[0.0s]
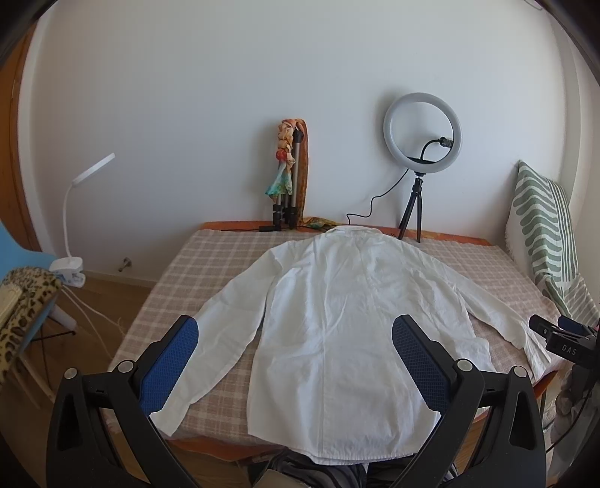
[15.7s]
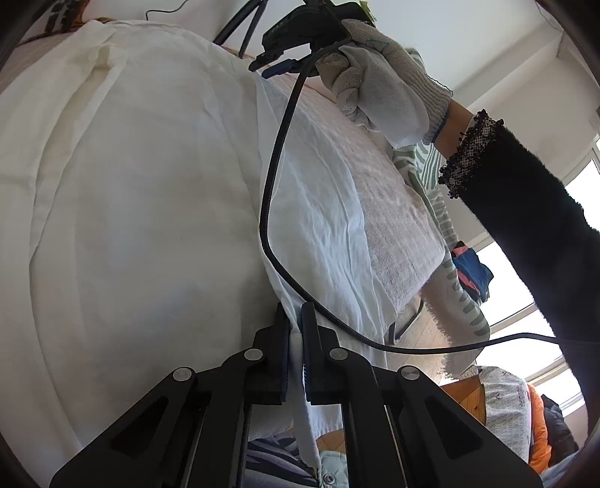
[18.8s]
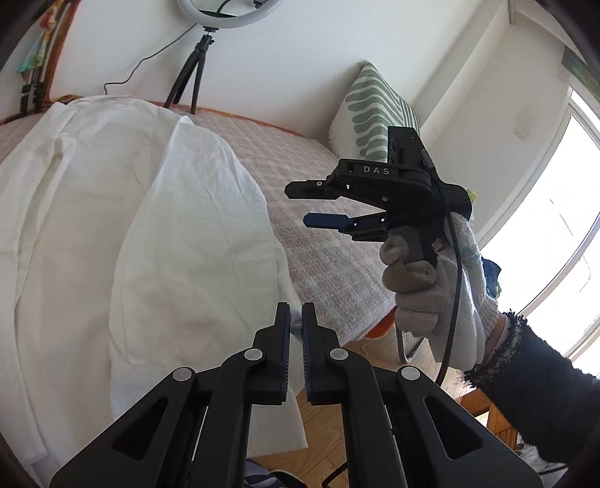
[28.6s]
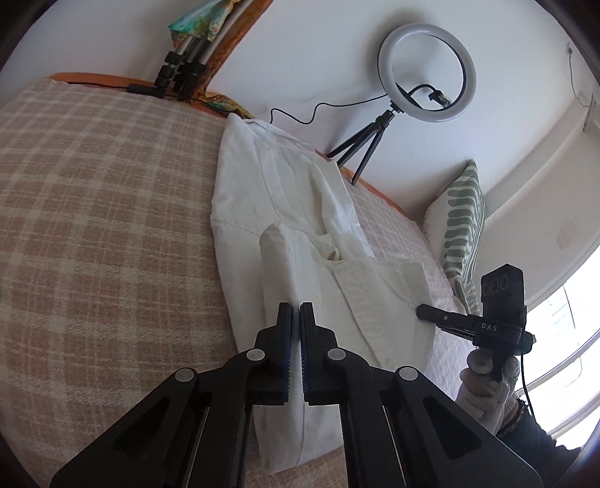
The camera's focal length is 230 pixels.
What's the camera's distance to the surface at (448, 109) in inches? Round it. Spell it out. Fifteen inches
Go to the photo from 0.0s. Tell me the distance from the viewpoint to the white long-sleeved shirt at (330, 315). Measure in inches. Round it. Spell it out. Sixteen inches
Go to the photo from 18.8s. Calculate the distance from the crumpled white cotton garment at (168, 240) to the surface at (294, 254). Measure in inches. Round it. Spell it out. Five inches
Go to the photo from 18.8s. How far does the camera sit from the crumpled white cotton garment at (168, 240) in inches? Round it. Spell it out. Six inches
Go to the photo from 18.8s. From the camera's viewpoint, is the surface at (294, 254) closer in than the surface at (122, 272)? No
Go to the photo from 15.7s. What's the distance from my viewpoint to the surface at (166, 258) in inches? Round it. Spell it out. Four inches
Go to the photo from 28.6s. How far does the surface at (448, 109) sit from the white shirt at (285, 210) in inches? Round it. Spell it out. Nineteen inches
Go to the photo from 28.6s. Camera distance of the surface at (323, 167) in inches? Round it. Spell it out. Sixteen inches
